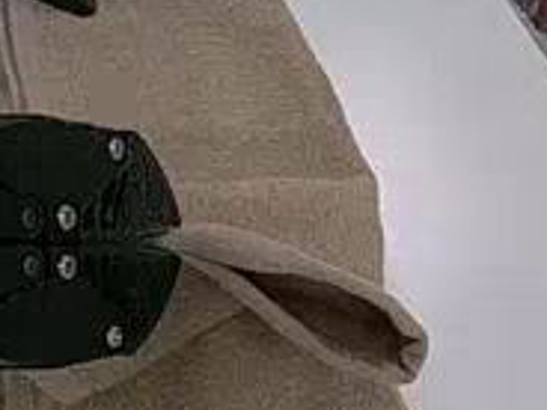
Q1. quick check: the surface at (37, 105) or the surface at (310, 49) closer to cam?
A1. The surface at (37, 105) is the nearer one.

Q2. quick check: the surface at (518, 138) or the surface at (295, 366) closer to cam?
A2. The surface at (295, 366) is the nearer one.

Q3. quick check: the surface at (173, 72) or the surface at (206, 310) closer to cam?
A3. The surface at (206, 310) is the nearer one.

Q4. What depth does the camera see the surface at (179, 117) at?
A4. It's about 370 mm away.

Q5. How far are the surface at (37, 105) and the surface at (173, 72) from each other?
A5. Looks like 83 mm.

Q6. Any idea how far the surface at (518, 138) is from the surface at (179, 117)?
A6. They're about 280 mm apart.

